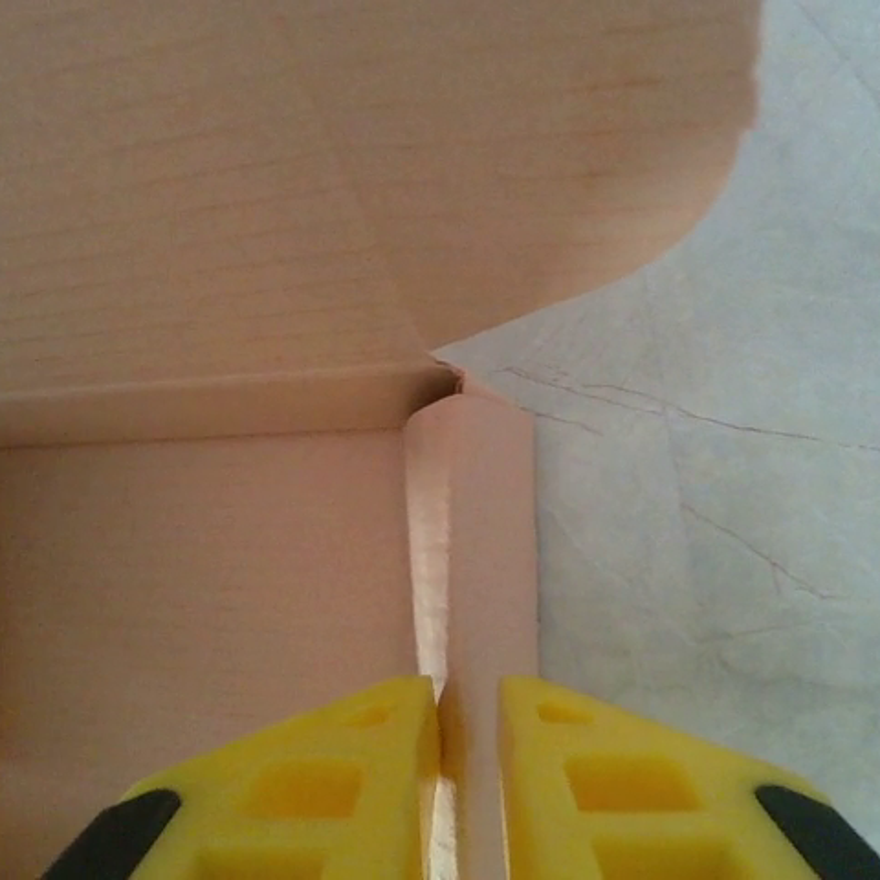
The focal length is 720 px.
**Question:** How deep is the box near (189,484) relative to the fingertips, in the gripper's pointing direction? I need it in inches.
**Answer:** 2.3 in

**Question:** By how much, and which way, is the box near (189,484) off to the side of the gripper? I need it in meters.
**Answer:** 0.055 m to the left

